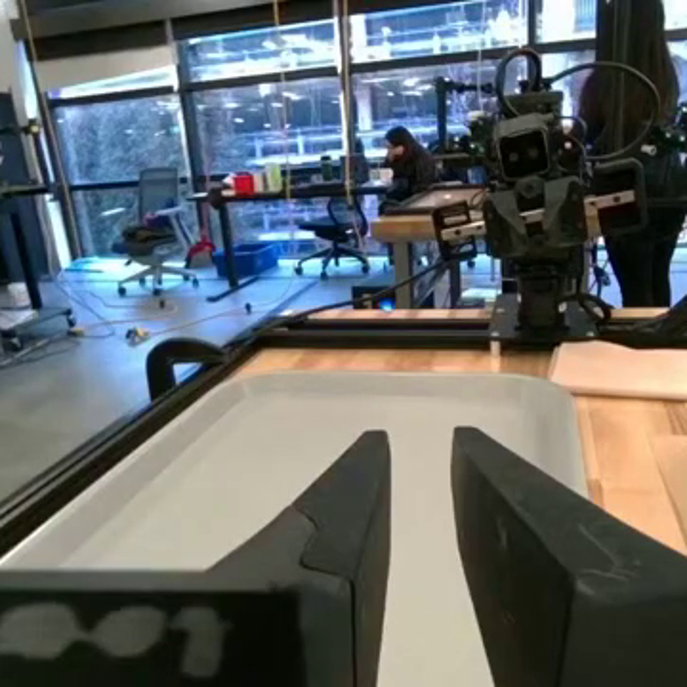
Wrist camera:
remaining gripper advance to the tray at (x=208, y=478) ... 33.6 cm
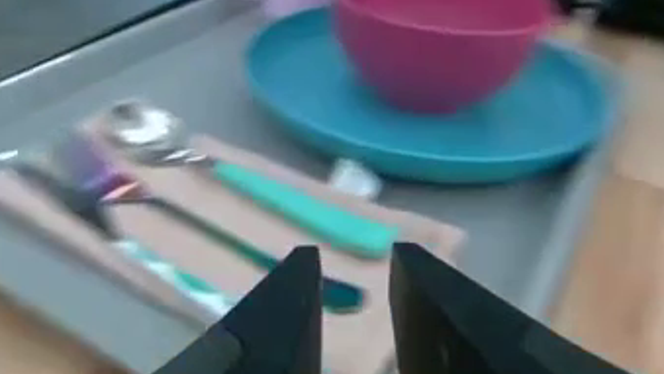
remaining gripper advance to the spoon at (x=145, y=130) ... 28.6 cm
